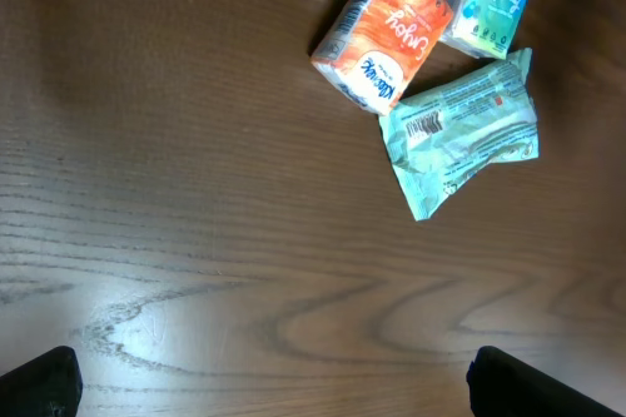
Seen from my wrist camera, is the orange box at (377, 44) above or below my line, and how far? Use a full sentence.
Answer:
In the end effector frame, the vertical misalignment between the approach axis and the orange box at (377, 44) is 6.4 centimeters up.
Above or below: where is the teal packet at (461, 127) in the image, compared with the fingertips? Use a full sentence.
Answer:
In the image, the teal packet at (461, 127) is above the fingertips.
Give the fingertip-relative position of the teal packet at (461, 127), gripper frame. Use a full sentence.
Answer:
The three-part move needed to put the fingertips on the teal packet at (461, 127) is 12.3 centimeters right, 1.5 centimeters up and 19.2 centimeters forward.
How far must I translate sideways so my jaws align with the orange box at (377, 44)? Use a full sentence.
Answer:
The lateral shift required before the jaws line up with the orange box at (377, 44) is 5.8 centimeters right.
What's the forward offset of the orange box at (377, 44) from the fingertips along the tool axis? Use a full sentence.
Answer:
Along the gripper's pointing direction, the orange box at (377, 44) lies ahead of the fingertips by 16.8 centimeters.
